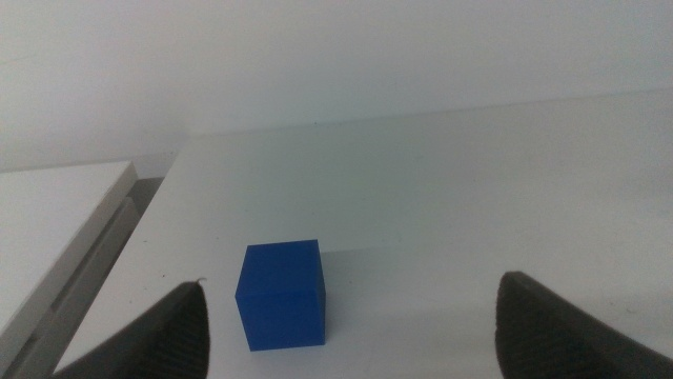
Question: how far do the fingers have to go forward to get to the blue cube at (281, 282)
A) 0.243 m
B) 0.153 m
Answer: B

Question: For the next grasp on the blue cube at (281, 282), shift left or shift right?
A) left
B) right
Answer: A

